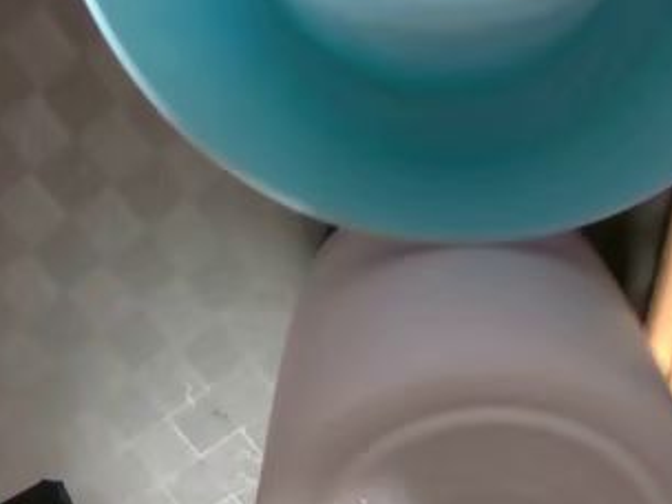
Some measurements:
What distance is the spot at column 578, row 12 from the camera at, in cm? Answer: 14.6 cm.
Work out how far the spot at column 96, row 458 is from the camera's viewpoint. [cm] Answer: 17.9 cm.
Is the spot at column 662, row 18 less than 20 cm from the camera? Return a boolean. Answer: True
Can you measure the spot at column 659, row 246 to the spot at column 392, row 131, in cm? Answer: 6.5 cm.
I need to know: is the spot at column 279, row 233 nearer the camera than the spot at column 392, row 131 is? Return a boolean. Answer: False
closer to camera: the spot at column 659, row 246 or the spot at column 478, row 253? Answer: The spot at column 478, row 253.
